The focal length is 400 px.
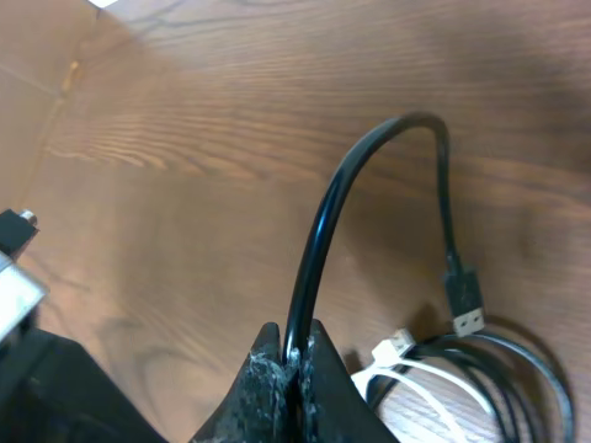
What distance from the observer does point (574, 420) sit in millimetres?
198

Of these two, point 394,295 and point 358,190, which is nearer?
point 394,295

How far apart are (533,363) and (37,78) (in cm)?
95.1

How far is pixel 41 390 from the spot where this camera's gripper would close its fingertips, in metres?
0.08

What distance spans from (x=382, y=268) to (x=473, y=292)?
62 mm

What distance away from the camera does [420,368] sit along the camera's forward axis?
244 mm

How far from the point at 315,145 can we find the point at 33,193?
0.68m

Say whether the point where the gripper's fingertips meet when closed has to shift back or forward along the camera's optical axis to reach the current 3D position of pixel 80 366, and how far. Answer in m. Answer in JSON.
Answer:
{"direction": "forward", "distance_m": 0.032}

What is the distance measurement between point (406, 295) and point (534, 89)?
6.04 inches

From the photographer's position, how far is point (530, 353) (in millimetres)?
214

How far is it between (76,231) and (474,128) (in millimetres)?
566

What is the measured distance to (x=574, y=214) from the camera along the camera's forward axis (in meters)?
0.22

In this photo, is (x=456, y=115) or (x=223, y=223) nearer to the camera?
(x=456, y=115)

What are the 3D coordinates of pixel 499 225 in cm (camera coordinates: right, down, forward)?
(12.2, 0.3, 24.3)

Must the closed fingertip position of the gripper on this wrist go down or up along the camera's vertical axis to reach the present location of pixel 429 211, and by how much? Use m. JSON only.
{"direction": "up", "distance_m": 0.041}

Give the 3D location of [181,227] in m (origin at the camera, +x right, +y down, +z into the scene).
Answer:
(-0.126, 0.006, 0.437)

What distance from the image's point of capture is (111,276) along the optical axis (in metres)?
0.50

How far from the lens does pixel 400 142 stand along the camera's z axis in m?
0.30

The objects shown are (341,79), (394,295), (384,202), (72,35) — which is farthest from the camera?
(72,35)

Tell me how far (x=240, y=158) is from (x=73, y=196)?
1.288 ft

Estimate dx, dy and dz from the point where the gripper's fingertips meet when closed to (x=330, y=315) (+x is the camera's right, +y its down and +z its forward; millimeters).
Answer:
(29, 35, 199)

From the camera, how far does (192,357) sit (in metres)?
0.37

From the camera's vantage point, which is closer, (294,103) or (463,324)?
(463,324)

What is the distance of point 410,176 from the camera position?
0.29 metres

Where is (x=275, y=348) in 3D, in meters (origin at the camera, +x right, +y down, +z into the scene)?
(-0.004, 0.026, 0.081)

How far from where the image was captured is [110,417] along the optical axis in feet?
0.40

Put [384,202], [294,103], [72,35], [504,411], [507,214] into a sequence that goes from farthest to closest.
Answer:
[72,35], [294,103], [384,202], [507,214], [504,411]
